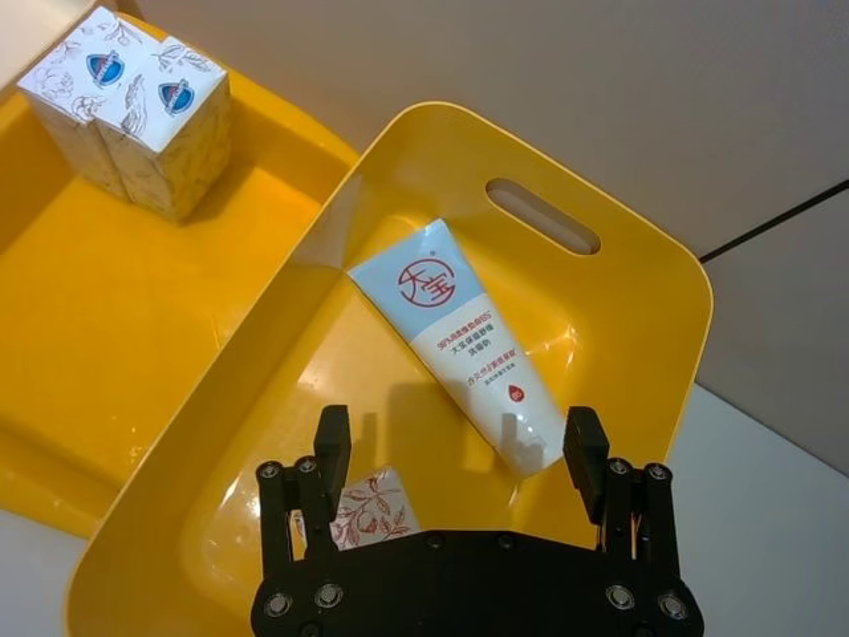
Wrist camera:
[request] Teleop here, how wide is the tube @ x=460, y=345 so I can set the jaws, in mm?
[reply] It's about 60 millimeters across.
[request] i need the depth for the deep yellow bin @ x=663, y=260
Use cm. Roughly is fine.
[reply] It's roughly 30 centimeters from the lens.
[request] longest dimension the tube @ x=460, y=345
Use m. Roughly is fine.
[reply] Around 0.18 meters long.
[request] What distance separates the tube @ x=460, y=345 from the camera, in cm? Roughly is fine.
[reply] 34 centimeters, roughly.
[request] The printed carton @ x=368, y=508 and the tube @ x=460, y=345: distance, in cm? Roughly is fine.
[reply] About 12 centimeters, straight-line.
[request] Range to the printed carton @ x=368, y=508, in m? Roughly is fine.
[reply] It's about 0.33 meters away.
